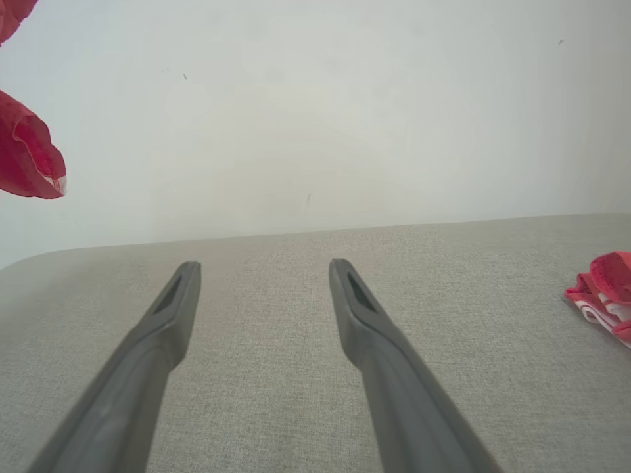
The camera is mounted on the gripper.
> Which is farther away in this picture, pixel (120, 380) or pixel (308, 429)?
Pixel (308, 429)
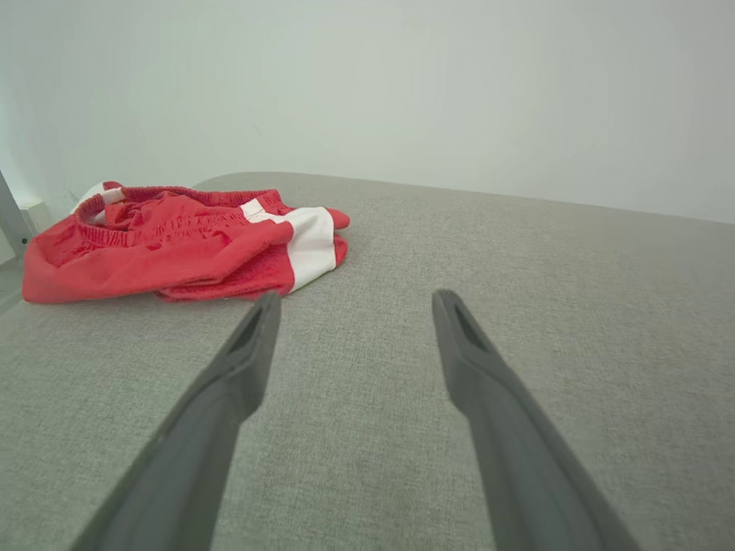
> Which is farther away in this picture, pixel (260, 115) or pixel (422, 243)?
Pixel (260, 115)
